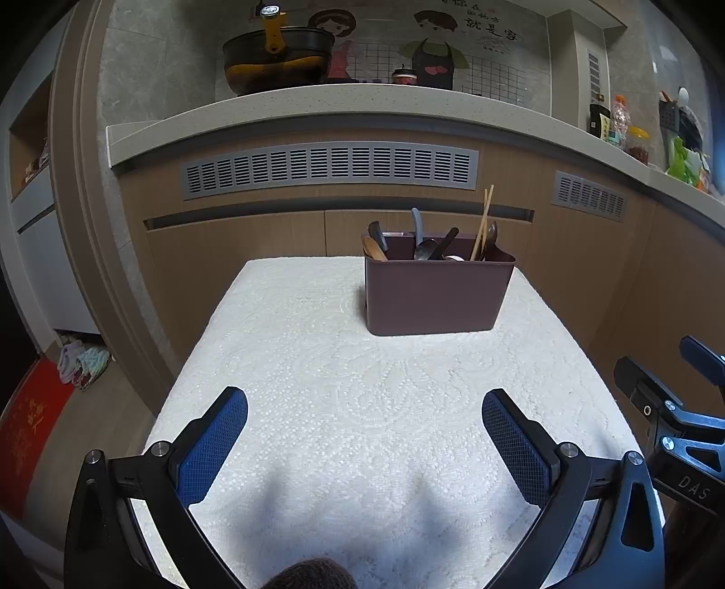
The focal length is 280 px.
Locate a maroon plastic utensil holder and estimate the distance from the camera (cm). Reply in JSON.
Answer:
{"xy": [434, 295], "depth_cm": 31.6}

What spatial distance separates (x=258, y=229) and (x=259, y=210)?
3.8 centimetres

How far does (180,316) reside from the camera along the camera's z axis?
24.73 inches

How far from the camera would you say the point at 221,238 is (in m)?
0.519

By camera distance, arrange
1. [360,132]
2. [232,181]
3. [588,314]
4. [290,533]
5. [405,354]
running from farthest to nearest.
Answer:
[588,314] → [232,181] → [360,132] → [405,354] → [290,533]

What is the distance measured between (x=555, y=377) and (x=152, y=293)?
862mm

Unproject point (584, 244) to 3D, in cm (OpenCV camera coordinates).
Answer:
(55.4, -15.3, 52.2)

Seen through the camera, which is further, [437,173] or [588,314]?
[588,314]

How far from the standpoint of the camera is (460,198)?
0.484 metres

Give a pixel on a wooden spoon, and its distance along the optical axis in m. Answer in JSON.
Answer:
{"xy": [373, 249], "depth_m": 0.303}

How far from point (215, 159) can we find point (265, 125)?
11.9cm

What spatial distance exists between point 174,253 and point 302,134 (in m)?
0.391

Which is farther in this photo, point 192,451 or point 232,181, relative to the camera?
point 232,181

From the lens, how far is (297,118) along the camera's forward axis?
1.306 feet

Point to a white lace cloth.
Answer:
(362, 407)

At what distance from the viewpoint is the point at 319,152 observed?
437 mm

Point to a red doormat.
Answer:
(27,430)

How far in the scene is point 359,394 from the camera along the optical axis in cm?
27.1

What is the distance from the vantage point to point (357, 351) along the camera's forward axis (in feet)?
1.062

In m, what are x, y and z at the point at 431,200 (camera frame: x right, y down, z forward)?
(0.130, -0.202, 0.497)

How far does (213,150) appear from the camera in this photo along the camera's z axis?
16.43 inches
